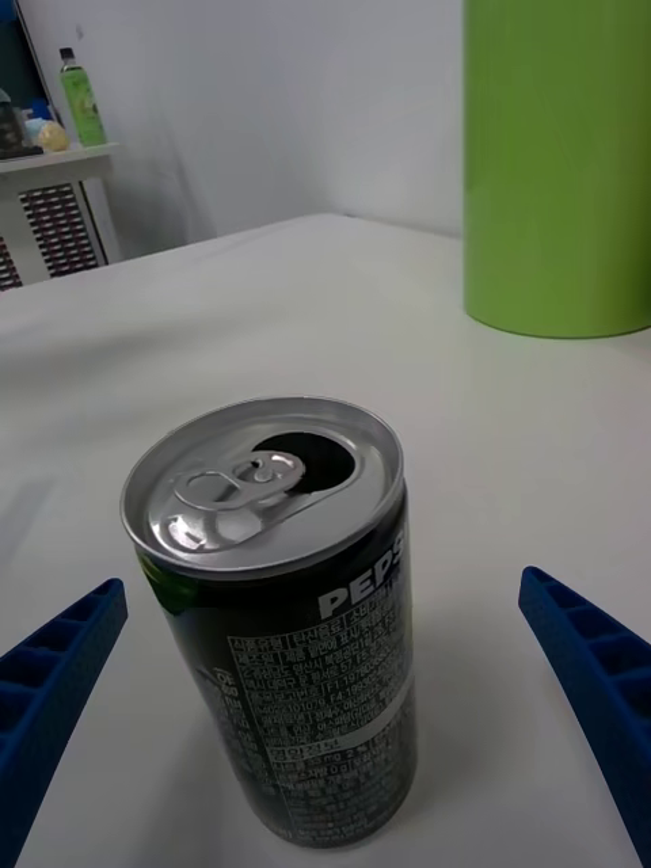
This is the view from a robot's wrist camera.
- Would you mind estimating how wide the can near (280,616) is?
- My estimate is 0.045 m.
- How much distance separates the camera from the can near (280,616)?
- Its depth is about 0.084 m.
